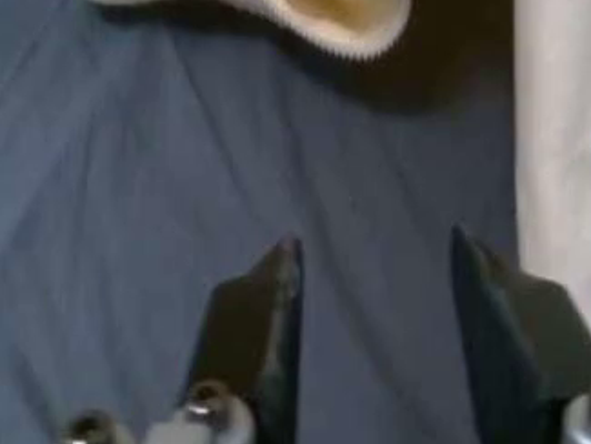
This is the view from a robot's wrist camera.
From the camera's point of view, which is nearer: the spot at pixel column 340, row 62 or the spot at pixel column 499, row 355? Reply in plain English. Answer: I'd say the spot at pixel column 499, row 355.
